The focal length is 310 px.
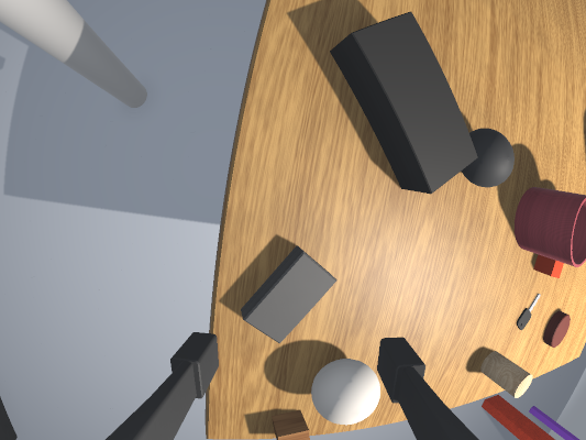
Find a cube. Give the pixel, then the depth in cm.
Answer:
(291, 431), 22.6 cm

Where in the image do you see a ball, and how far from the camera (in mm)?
[345,392], 202 mm

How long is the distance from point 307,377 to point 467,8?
38.2cm

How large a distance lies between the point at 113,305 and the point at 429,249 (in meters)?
1.218

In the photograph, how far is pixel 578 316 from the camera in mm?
388

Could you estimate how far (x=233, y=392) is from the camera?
9.15 inches

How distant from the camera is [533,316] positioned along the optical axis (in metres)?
0.329

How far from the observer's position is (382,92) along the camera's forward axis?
0.593ft

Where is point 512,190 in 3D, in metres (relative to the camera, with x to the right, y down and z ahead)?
(0.232, -0.032, 0.272)

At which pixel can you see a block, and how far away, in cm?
(287, 295), 20.8 cm

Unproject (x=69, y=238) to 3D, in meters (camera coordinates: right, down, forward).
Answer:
(-0.863, 0.065, 0.993)

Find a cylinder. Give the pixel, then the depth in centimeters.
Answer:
[506,374], 27.5 centimeters

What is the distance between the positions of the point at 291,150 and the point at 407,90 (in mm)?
87

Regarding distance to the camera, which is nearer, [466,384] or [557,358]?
[466,384]

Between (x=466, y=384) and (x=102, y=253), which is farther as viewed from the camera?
(x=102, y=253)

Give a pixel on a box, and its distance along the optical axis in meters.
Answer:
[407,101], 0.182 meters

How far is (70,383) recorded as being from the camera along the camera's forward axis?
107.1cm

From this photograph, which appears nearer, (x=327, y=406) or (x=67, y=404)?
(x=327, y=406)

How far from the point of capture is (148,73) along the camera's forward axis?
0.968 m

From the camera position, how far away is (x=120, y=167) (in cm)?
100.6

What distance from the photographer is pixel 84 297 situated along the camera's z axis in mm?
1041

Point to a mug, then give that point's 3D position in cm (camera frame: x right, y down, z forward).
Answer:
[555,224], at (25.5, 0.3, 22.8)

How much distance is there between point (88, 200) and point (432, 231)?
1156mm
